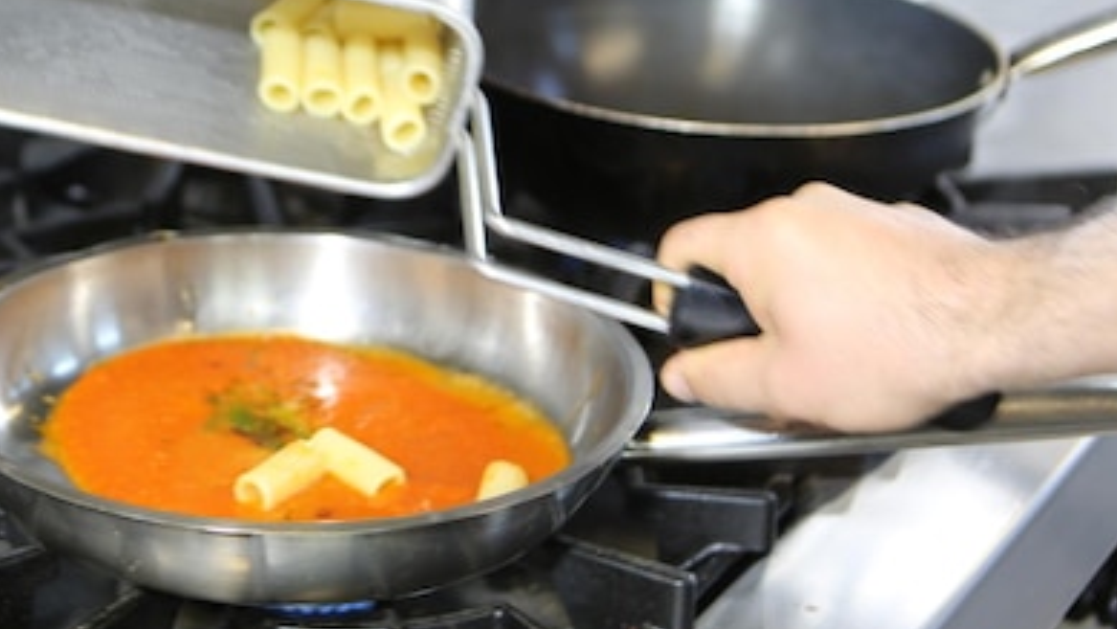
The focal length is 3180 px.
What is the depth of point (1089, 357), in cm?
114.0
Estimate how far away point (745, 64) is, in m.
1.576
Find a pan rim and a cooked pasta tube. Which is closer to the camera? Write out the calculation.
Pan rim: pixel (254, 527), depth ≈ 110.6 cm
Cooked pasta tube: pixel (397, 104), depth ≈ 131.3 cm
Comparison: 110.6 < 131.3
Closer to the camera: pan rim
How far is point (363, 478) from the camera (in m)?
1.189
